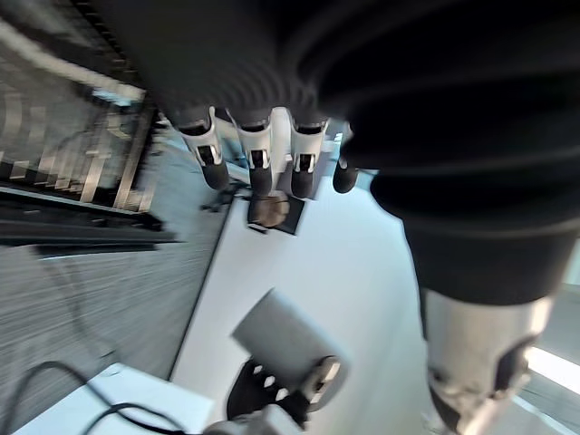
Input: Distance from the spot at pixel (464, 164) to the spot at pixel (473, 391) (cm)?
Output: 17.7 centimetres
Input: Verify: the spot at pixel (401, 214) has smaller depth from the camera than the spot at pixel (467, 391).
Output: Yes
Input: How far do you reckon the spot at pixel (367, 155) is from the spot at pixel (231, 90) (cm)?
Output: 4.1 centimetres
